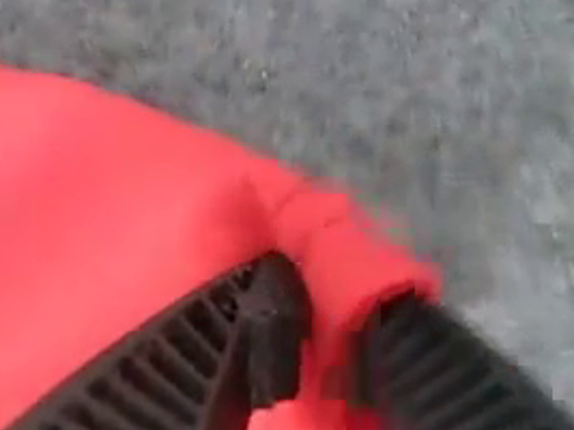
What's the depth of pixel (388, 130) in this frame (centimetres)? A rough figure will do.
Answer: about 18 cm
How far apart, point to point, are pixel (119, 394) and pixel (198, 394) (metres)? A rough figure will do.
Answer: about 0.01 m
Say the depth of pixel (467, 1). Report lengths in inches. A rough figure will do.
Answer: about 7 in
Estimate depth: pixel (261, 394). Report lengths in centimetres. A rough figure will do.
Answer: about 12 cm
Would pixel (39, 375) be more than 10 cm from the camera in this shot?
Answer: yes
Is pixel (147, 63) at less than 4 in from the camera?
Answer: no
